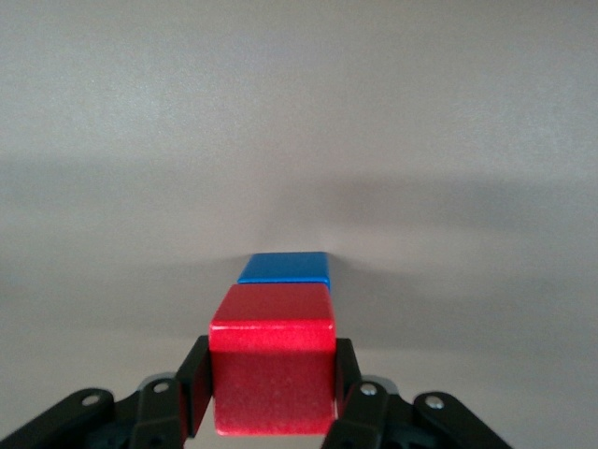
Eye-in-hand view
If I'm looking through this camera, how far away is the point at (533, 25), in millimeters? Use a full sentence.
In camera coordinates, the point at (533, 25) has a depth of 201 mm.
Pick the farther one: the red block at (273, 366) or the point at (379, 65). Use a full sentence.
Comparing the point at (379, 65) and the red block at (273, 366), the more distant object is the point at (379, 65).
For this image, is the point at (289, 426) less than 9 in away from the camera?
yep
